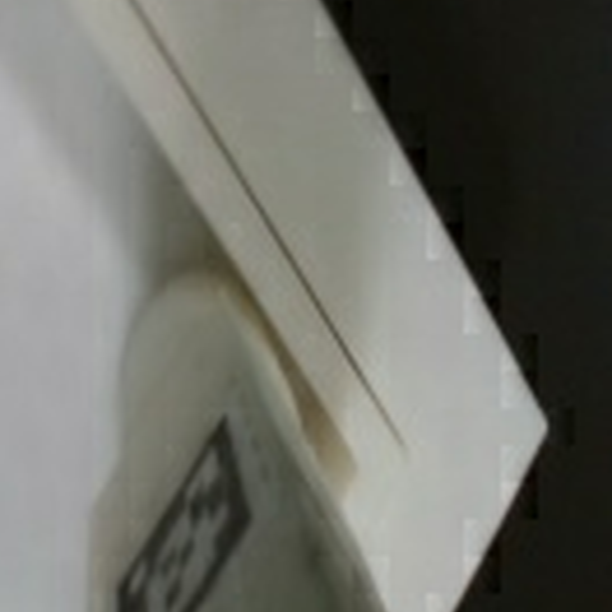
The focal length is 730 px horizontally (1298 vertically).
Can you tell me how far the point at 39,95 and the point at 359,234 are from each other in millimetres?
61

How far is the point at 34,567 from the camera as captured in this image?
14.6cm

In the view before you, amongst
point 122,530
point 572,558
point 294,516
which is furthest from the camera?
point 572,558

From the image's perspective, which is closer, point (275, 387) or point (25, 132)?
point (275, 387)

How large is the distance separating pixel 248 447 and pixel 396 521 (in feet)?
0.17

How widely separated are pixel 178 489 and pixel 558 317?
0.10 meters

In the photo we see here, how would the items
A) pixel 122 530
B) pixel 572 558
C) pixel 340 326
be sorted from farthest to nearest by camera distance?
pixel 572 558 > pixel 340 326 > pixel 122 530

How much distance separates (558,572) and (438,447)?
6.2 centimetres

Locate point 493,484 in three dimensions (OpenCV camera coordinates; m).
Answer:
(0.035, 0.019, 0.141)

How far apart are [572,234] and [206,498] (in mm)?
108

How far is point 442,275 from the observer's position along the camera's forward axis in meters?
0.13

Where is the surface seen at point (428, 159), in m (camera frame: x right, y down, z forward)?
(0.026, -0.017, 0.159)

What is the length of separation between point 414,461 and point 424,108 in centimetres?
4.5

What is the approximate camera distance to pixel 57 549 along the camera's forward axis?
0.15 meters

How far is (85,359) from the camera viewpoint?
0.469 feet

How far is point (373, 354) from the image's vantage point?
13.1cm

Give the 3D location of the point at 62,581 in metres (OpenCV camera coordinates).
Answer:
(-0.051, 0.032, 0.148)

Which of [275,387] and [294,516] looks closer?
[294,516]

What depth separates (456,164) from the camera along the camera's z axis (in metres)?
0.16

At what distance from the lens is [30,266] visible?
0.453 feet

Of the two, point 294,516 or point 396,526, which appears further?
point 396,526

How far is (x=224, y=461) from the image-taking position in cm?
9.5

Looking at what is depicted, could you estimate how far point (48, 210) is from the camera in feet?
0.45
